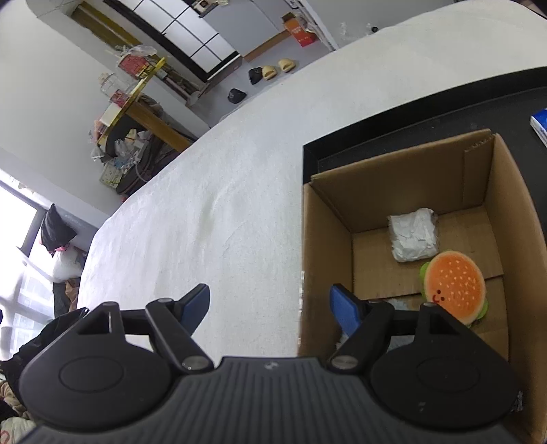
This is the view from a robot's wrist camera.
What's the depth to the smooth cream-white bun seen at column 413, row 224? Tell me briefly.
No smooth cream-white bun in view, so I can't say.

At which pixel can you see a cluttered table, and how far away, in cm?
column 136, row 113, 90.9 cm

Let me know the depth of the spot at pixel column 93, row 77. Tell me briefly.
105.9 cm, roughly.

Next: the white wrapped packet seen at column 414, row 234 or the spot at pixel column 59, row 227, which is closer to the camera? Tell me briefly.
the white wrapped packet seen at column 414, row 234

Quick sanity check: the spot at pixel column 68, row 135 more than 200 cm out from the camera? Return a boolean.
False

